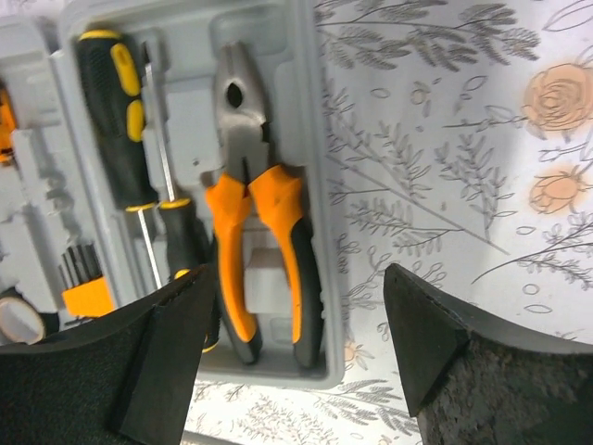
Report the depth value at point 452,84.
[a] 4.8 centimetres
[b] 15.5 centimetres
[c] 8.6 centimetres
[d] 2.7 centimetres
b
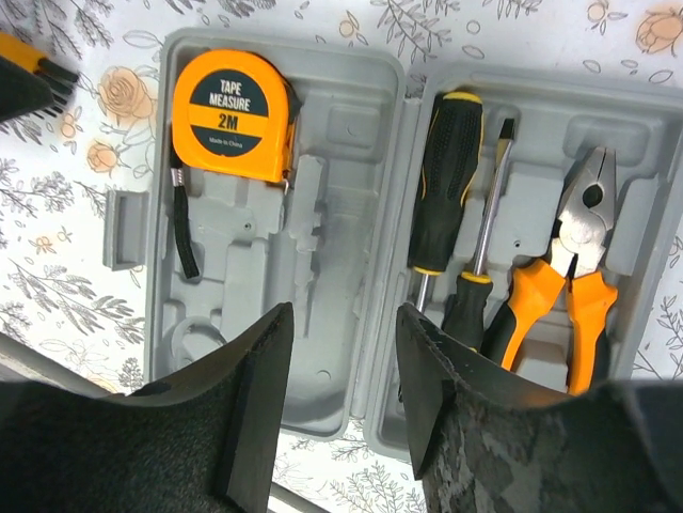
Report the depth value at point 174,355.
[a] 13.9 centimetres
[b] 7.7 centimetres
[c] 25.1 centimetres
c
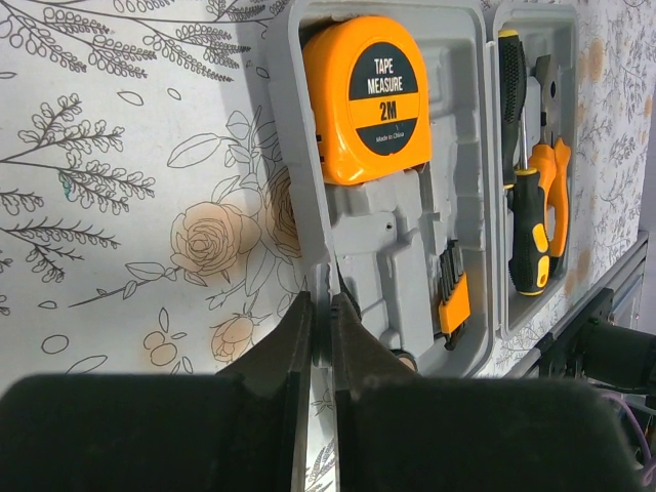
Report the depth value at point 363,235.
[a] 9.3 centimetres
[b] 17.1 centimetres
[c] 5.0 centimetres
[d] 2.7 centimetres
b
